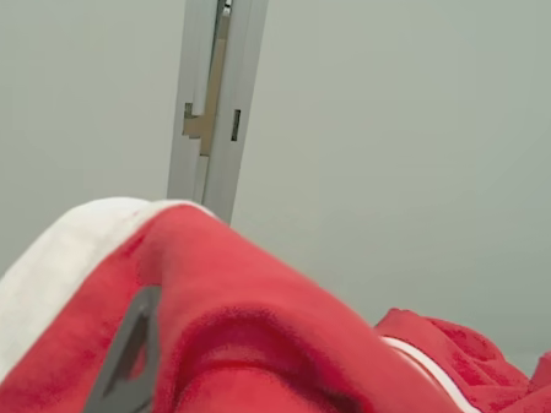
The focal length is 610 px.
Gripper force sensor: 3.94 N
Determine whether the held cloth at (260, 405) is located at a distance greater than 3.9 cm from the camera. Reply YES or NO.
YES

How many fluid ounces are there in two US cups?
16 fluid ounces

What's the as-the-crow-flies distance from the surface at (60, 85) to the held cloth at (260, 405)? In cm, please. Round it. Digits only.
61

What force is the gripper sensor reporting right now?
3.94 N

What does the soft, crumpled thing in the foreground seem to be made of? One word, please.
Fabric

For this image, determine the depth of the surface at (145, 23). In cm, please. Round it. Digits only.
63

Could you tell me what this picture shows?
A close-up of bunched red and white material in front of a pale, flat surface with a metallic-looking strip running down it.

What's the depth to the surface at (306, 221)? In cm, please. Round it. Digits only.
76

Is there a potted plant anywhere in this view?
No, there is no potted plant in view.

